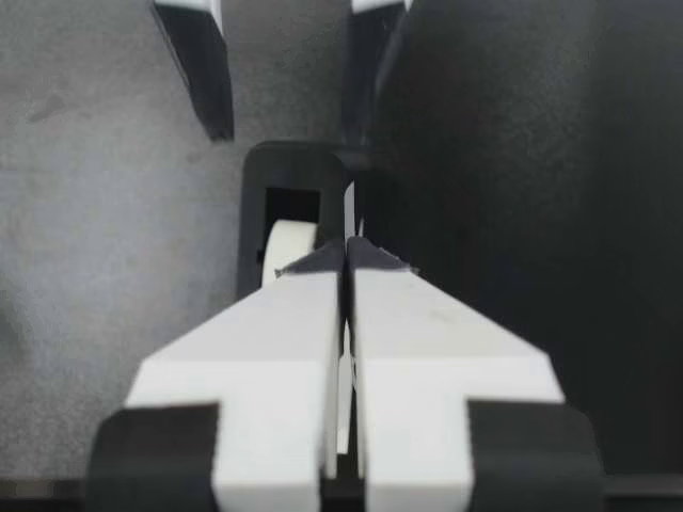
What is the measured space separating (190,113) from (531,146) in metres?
0.197

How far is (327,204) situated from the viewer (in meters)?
0.335

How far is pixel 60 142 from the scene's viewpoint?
1.339ft

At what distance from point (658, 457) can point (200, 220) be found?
277 millimetres

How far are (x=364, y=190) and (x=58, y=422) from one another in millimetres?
217

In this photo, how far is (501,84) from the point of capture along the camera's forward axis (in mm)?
381

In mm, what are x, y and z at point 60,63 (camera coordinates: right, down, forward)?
(-170, -124, 416)

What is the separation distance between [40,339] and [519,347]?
377mm

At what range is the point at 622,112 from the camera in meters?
0.370

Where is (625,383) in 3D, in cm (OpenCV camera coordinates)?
(14.9, 6.1, 35.2)

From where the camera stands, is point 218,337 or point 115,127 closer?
point 218,337

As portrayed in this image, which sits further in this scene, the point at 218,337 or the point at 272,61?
the point at 272,61

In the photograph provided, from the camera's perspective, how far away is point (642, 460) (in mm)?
346

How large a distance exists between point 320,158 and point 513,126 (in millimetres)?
116

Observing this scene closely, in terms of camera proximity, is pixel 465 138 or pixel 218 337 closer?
pixel 218 337

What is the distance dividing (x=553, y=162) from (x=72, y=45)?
295 millimetres

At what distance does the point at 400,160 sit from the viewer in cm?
38.1

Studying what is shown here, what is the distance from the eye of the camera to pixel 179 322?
0.384 metres

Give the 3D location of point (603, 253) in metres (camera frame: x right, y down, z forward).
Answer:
(0.141, -0.007, 0.361)

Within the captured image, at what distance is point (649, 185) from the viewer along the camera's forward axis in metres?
0.363

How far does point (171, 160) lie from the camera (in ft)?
1.308
